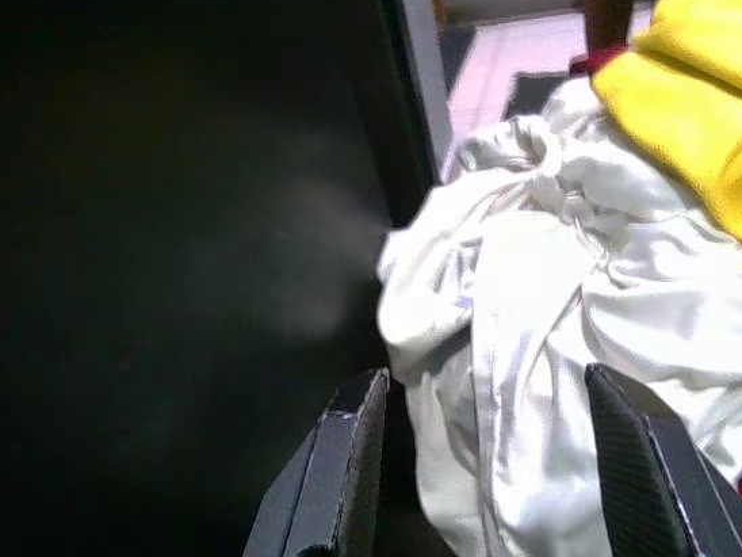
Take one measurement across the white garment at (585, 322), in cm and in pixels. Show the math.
Actual size ~ 17.2 cm
Edges: (417, 461), (709, 221)
Size in the image = sqrt((709 - 417)**2 + (461 - 221)**2) = 378 px
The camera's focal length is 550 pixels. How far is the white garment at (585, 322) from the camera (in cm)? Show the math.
Depth = focal length * actual size / size in the image = 550 * 17.2 / 378 = 25.0 cm
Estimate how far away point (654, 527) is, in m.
0.077
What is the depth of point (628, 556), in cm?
8.6
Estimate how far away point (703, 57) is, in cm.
22.4
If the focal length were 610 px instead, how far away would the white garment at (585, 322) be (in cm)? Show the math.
Depth = focal length * actual size / size in the image = 610 * 17.2 / 378 = 27.8 cm
